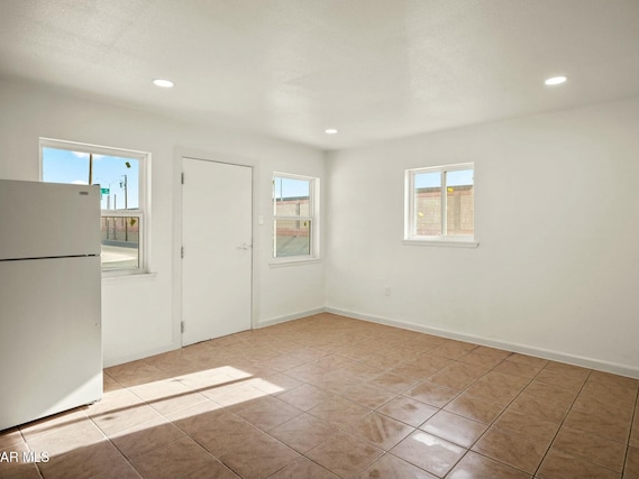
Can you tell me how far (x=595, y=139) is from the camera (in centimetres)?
339

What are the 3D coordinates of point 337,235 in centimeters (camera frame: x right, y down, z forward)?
(26, -6, 558)

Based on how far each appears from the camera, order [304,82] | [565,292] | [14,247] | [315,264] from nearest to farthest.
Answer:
[14,247]
[304,82]
[565,292]
[315,264]

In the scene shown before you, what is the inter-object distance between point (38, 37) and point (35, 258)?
4.37ft

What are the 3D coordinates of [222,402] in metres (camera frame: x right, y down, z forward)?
(-0.69, 1.17, 2.85)

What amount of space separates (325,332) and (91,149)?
3.03 meters

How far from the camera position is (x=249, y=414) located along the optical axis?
105 inches

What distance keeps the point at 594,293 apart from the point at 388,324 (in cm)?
230

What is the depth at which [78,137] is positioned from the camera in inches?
133

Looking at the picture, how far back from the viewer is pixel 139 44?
236 centimetres

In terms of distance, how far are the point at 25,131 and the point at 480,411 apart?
3946 millimetres

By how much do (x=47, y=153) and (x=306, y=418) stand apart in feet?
9.76

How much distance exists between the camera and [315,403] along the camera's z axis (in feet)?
9.24

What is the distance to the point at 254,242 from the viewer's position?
4.73 meters

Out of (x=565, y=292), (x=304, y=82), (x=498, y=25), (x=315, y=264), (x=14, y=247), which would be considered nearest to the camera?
(x=498, y=25)

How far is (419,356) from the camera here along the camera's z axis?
3.82m

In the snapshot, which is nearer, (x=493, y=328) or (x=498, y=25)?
(x=498, y=25)

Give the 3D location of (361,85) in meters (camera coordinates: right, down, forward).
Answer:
(0.32, -1.18, 3.00)

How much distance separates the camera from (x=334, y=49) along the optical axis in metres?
2.40

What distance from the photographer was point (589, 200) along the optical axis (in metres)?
3.44

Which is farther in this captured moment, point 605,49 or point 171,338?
point 171,338

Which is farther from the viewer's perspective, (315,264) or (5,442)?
(315,264)

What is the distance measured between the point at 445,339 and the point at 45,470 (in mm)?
3655
